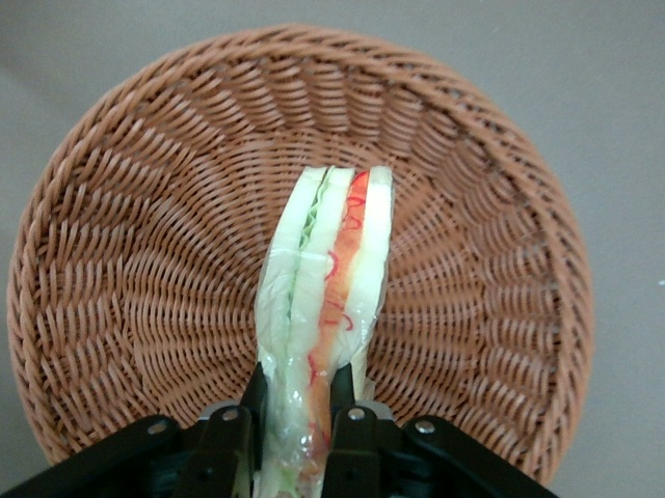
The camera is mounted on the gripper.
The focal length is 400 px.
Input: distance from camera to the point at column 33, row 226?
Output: 20.2 centimeters.
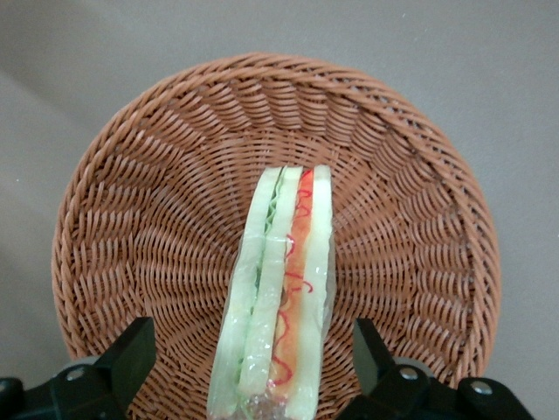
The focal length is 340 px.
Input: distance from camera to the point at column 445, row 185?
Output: 19.8 centimeters.
